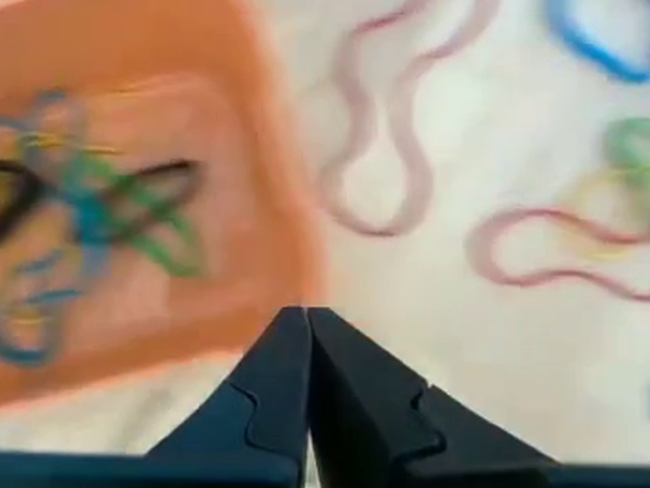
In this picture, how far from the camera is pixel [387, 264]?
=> 10.9 inches
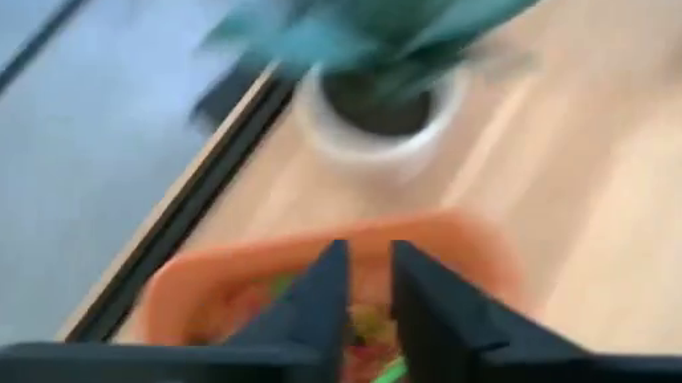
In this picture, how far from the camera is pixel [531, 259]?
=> 12.0 inches
